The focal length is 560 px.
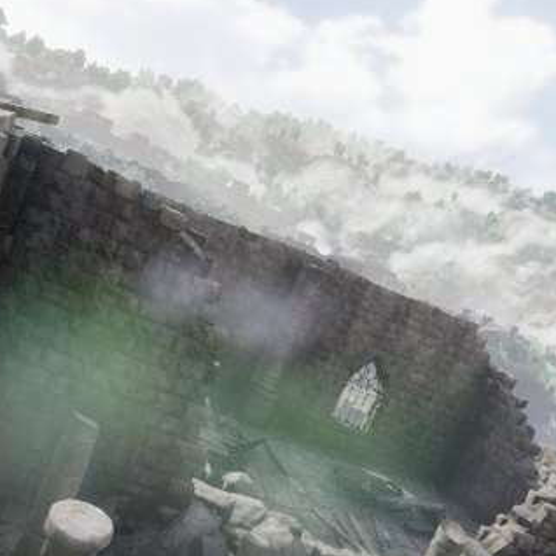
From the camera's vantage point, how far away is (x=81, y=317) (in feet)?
36.0

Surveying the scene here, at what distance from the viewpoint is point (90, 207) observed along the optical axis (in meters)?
10.7

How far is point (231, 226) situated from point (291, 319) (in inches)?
167

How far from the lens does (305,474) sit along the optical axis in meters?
19.5

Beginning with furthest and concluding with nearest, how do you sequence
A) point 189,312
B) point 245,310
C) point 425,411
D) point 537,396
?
1. point 537,396
2. point 425,411
3. point 245,310
4. point 189,312

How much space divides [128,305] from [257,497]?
807 cm

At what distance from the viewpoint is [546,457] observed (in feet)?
87.5

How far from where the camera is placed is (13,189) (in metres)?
10.0

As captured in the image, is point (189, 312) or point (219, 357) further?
point (219, 357)

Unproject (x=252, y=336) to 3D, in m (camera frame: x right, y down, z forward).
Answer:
(-1.08, 2.25, 22.13)

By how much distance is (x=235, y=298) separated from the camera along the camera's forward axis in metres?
21.6

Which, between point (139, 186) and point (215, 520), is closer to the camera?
point (139, 186)

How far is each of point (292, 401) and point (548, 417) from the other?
52374 millimetres

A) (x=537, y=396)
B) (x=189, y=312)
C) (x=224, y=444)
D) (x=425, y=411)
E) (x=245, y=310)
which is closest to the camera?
(x=189, y=312)

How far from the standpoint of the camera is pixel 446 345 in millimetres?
24326

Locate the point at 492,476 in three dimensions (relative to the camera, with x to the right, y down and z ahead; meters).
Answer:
(8.21, 7.64, 23.09)

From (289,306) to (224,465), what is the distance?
6.80 m

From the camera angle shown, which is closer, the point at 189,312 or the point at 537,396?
the point at 189,312

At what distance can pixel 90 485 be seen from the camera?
11.6 meters

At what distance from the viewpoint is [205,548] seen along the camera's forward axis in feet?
37.2

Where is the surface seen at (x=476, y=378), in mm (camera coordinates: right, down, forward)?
(8364, 4217, 25028)

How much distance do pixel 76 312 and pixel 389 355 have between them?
15.5 metres

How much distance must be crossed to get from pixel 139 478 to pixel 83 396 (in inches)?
85.6
